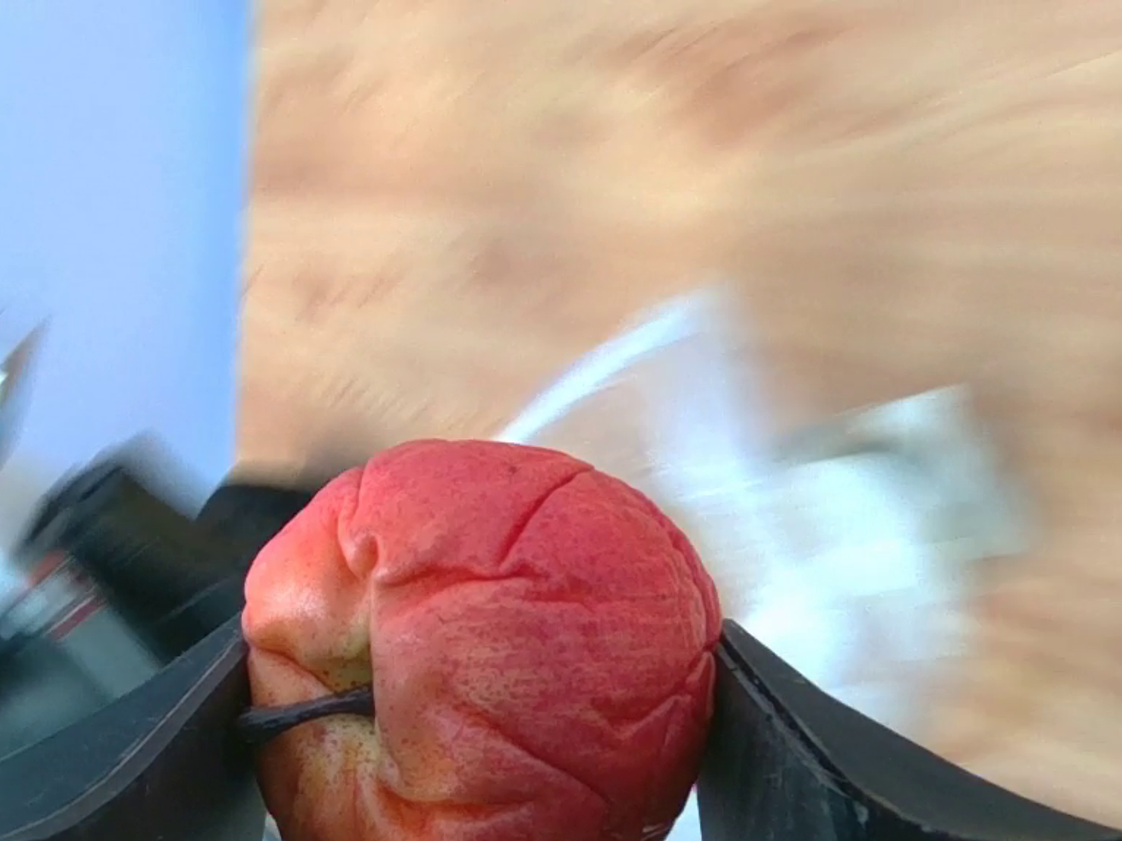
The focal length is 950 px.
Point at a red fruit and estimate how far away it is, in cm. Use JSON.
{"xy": [478, 693], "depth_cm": 10.6}
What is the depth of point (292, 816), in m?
0.118
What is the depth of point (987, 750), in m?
0.346
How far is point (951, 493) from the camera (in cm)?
34.7
